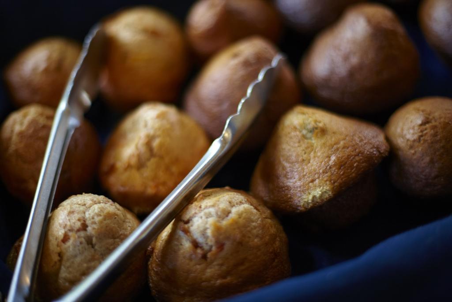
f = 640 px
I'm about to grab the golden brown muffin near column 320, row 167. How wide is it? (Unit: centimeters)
7.0
